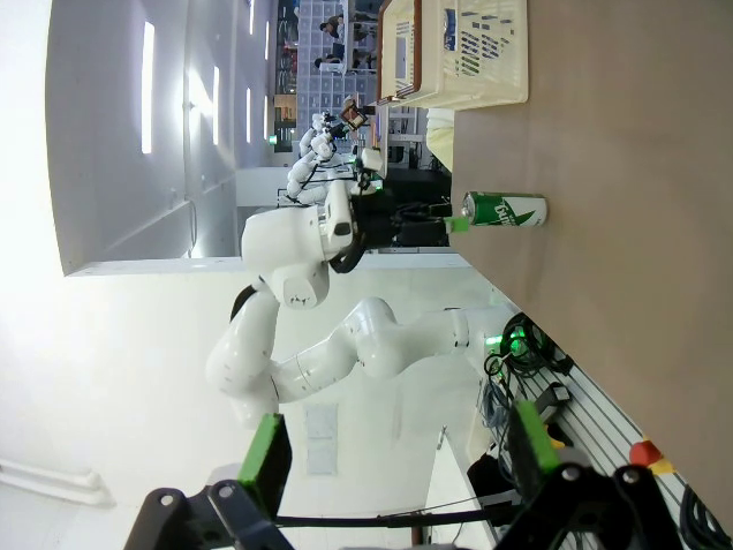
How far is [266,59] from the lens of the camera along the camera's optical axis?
5418mm

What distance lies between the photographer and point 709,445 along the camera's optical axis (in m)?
0.273

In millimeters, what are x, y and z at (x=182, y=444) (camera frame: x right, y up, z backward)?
(-1027, -936, -2042)

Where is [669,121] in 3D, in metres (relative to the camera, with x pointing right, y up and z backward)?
(0.308, 0.159, -0.327)

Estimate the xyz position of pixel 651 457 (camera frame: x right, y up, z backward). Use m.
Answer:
(0.349, -0.221, -0.392)

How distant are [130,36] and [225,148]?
252.3cm

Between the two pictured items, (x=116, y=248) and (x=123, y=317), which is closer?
(x=123, y=317)

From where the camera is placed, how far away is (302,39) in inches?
204.61

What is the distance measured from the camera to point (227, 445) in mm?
2076

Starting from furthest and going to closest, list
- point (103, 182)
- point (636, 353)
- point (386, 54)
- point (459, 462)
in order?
point (103, 182) → point (459, 462) → point (386, 54) → point (636, 353)

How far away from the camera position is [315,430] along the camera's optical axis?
6.987 feet

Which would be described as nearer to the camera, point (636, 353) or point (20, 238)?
point (636, 353)

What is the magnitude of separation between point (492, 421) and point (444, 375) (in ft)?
3.617

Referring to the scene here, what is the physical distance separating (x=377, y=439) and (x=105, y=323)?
5.131 ft

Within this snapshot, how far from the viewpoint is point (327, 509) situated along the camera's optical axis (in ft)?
7.596

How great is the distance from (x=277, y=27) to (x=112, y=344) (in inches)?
209.13

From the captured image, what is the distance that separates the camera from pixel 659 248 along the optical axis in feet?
1.191

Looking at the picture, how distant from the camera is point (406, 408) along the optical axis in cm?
214.1

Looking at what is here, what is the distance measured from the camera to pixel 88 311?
175.6 cm

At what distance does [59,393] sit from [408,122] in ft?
10.571

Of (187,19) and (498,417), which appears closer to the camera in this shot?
(498,417)

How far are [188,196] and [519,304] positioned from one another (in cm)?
358.0

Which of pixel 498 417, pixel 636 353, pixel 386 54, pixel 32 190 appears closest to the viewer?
pixel 636 353
